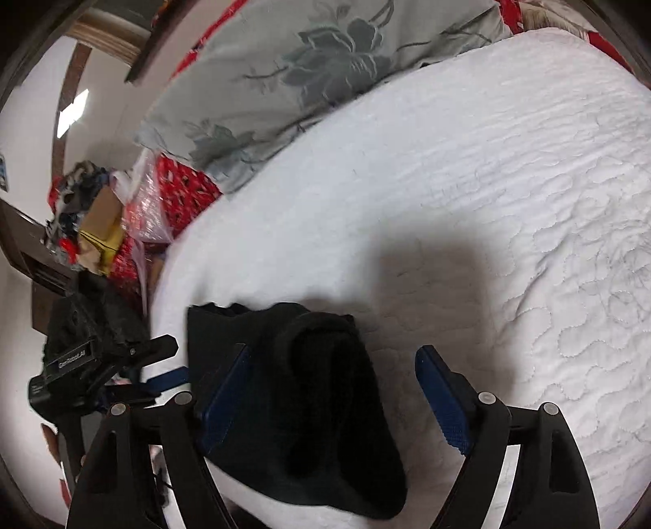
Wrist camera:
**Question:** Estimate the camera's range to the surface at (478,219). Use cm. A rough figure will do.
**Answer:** 14 centimeters

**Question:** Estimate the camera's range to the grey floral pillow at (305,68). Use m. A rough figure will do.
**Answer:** 0.25 meters

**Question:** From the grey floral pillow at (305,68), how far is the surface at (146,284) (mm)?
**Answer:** 745 millimeters

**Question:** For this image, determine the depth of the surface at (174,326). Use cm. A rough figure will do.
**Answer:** 39 centimeters

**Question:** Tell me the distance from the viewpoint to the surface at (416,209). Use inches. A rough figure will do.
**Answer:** 7 inches

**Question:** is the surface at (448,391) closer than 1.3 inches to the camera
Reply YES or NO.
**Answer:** NO

